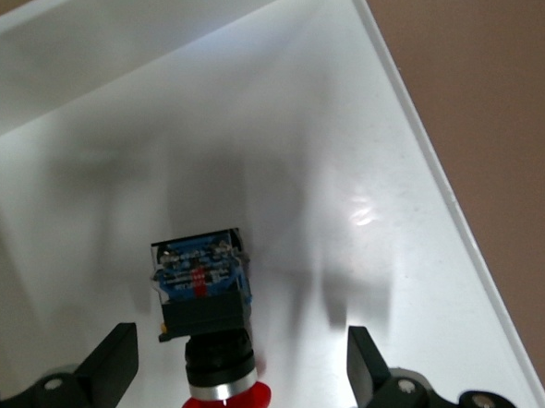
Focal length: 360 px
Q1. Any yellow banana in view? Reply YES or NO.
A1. NO

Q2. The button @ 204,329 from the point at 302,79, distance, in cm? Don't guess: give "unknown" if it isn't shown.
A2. 11.7

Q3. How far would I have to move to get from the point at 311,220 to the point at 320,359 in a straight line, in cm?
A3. 6.6

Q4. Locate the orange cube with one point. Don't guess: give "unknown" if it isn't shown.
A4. unknown

